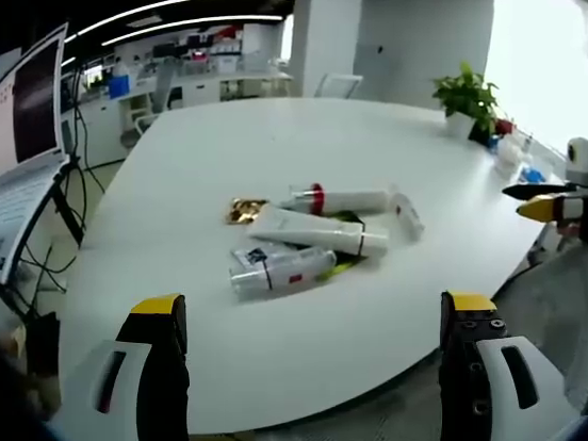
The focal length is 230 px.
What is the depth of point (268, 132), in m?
0.665
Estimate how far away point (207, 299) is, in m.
0.226
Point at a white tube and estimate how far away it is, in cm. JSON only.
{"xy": [278, 225], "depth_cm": 31.6}
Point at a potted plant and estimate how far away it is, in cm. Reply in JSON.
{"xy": [468, 98], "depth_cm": 74.9}
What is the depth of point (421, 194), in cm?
44.5
